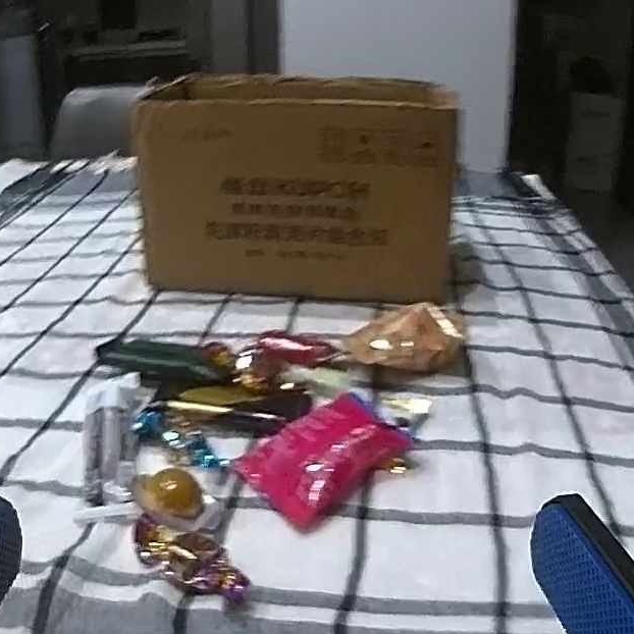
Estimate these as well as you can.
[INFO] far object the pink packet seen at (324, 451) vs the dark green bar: The dark green bar.
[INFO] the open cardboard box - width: 227 mm.
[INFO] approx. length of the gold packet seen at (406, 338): 72 mm.
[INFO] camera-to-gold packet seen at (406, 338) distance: 365 mm.
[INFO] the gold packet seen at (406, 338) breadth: 41 mm.
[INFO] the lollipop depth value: 271 mm.
